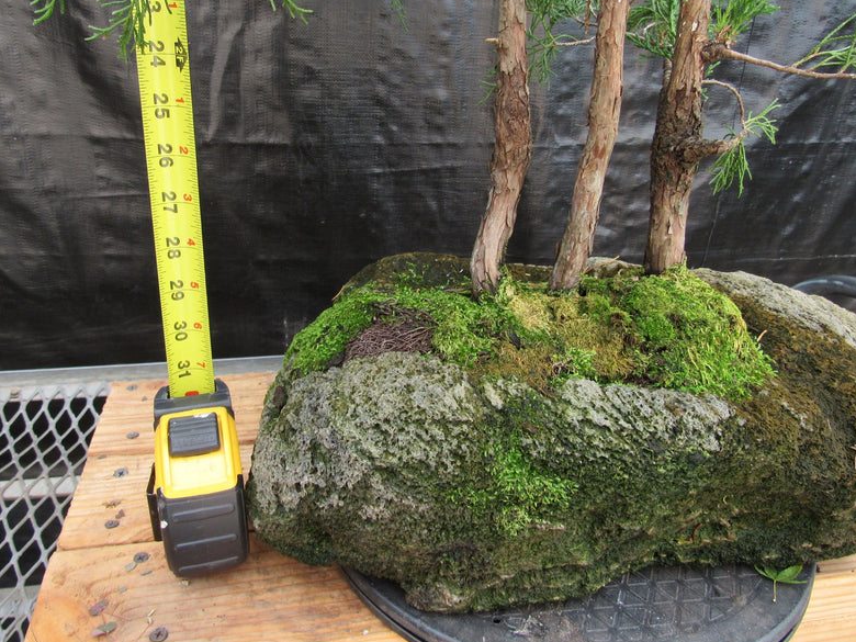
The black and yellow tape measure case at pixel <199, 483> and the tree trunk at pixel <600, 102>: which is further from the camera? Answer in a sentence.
Of the black and yellow tape measure case at pixel <199, 483> and the tree trunk at pixel <600, 102>, the more remote from the camera is the tree trunk.
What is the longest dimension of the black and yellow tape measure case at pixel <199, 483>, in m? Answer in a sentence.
The span of the black and yellow tape measure case at pixel <199, 483> along its longest direction is 0.087 m.
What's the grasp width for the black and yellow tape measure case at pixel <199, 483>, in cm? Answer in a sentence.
The real-world width of the black and yellow tape measure case at pixel <199, 483> is close to 4.8 cm.
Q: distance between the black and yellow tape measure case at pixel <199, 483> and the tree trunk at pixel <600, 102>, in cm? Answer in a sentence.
The 3D distance between the black and yellow tape measure case at pixel <199, 483> and the tree trunk at pixel <600, 102> comes to 29.7 cm.
